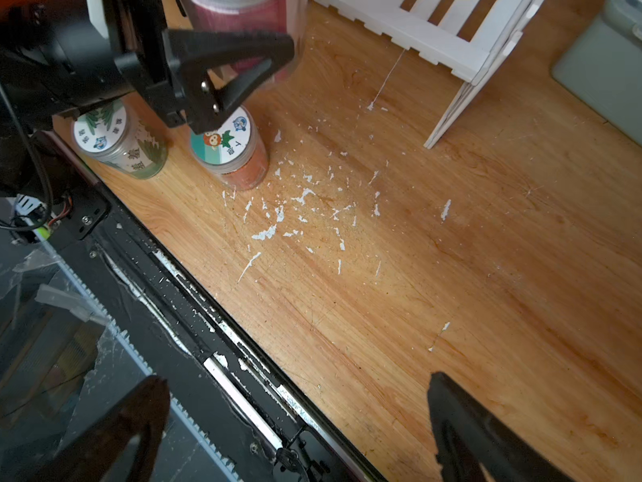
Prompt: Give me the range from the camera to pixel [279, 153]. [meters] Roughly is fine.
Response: Roughly 0.39m from the viewpoint.

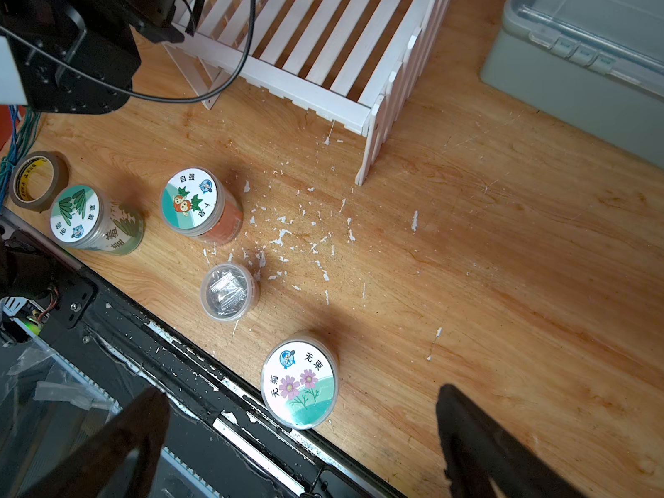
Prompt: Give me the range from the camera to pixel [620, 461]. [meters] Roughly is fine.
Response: Roughly 0.36m from the viewpoint.

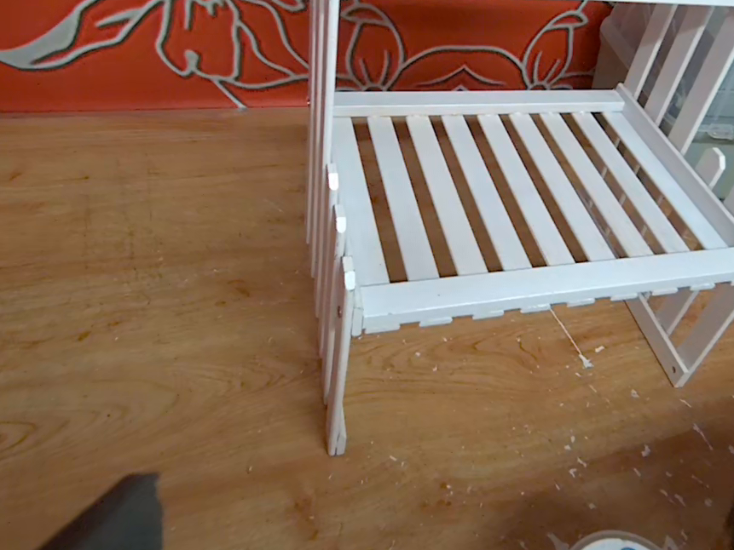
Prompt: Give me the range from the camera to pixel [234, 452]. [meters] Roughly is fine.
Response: Roughly 0.42m from the viewpoint.

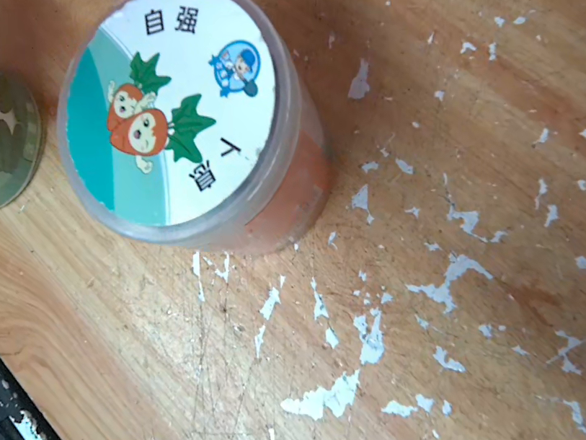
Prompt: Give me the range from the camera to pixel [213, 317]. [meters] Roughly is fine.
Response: Roughly 0.24m from the viewpoint.

